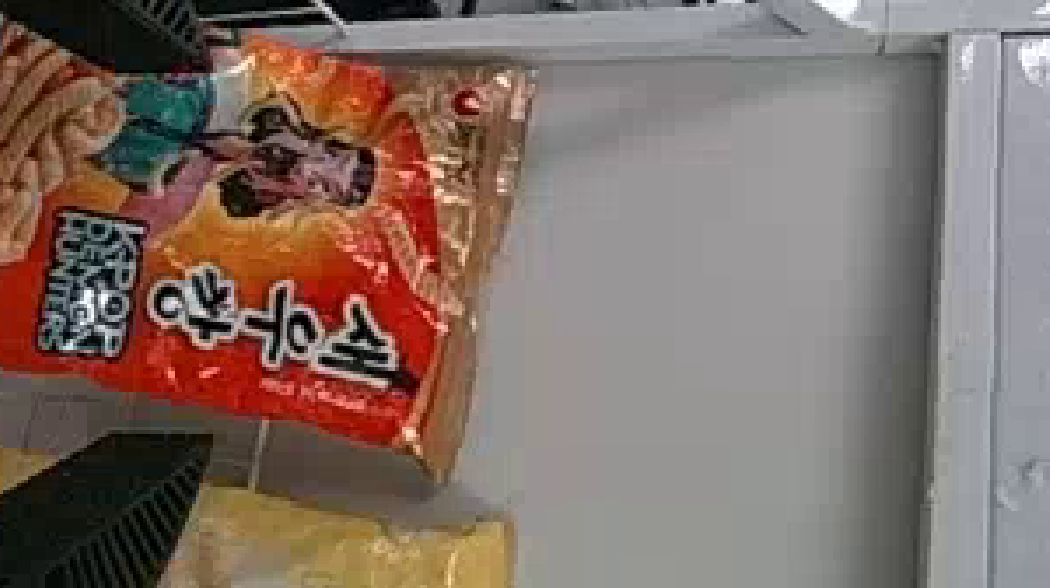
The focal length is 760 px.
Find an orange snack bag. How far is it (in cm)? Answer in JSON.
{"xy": [204, 239], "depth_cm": 27.3}
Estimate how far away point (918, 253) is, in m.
0.258
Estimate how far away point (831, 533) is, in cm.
24.9
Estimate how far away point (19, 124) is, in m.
0.276
